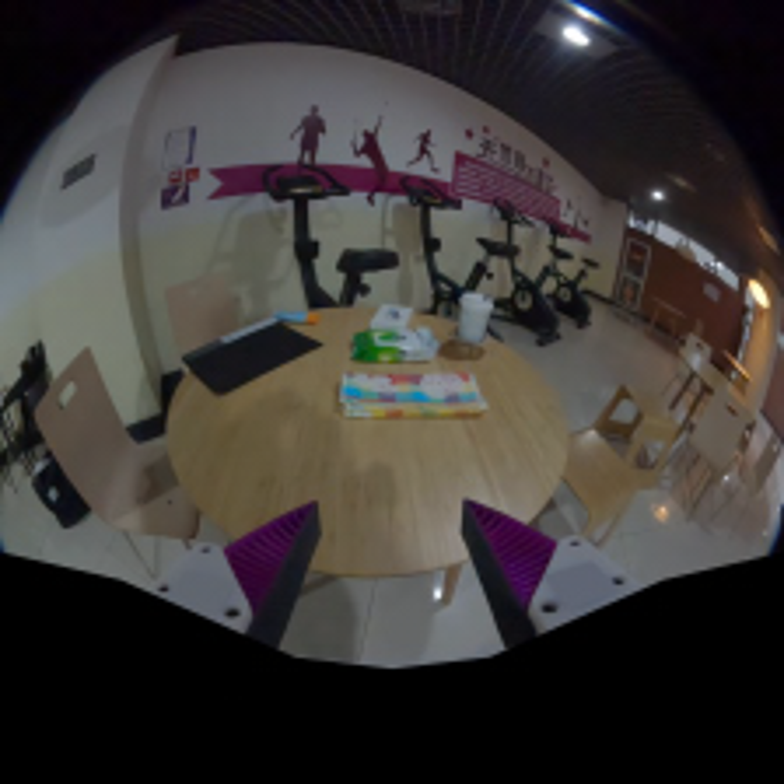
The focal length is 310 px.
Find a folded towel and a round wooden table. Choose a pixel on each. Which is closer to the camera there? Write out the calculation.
Folded towel: pixel (411, 393), depth ≈ 60.7 cm
Round wooden table: pixel (351, 456), depth ≈ 47.5 cm
Compare the depths: 47.5 < 60.7
Closer to the camera: round wooden table
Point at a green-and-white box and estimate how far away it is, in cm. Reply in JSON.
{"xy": [390, 341], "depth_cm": 74.5}
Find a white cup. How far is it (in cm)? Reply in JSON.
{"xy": [474, 320], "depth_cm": 76.4}
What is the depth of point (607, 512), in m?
0.77
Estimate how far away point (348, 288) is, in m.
1.47
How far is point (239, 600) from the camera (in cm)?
6.3
